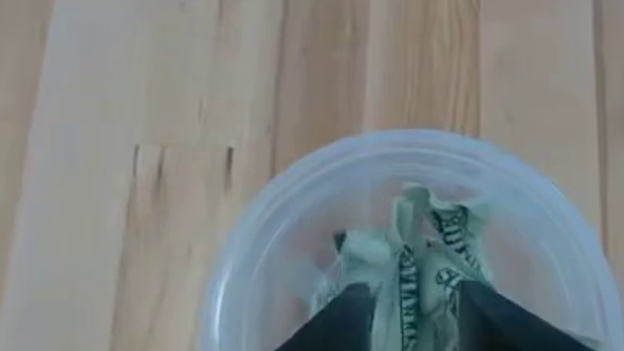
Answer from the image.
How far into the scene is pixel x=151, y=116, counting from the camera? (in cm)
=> 21.7
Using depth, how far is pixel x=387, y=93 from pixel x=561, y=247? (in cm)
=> 9.5
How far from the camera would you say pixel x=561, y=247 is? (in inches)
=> 5.2
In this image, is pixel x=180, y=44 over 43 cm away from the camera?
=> nope
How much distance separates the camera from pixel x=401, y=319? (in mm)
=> 151
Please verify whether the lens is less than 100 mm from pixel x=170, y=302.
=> nope
